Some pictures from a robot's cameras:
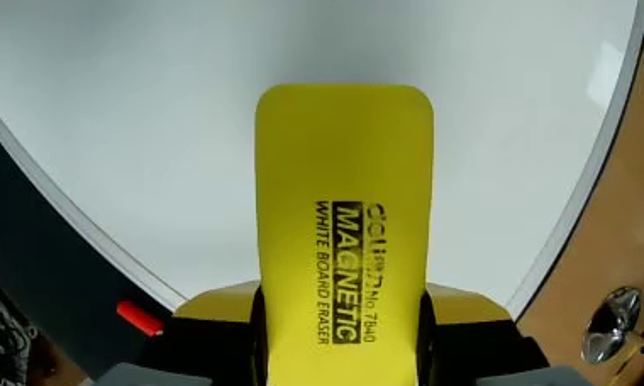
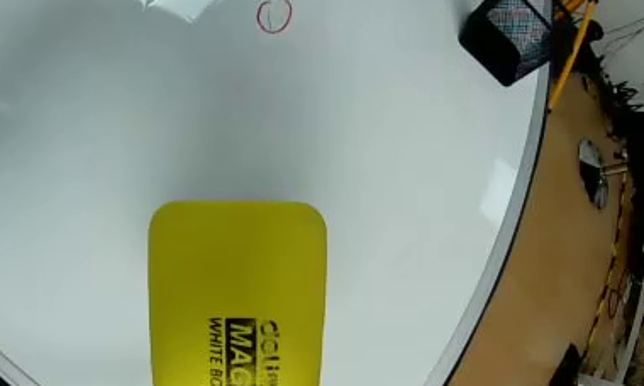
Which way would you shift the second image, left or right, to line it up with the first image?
Right.
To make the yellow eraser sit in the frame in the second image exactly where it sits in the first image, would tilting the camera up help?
No.
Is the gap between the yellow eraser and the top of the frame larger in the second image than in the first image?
Yes.
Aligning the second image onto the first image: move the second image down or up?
Up.
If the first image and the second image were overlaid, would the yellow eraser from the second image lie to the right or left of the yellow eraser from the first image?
Left.
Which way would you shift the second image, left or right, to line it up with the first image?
Right.
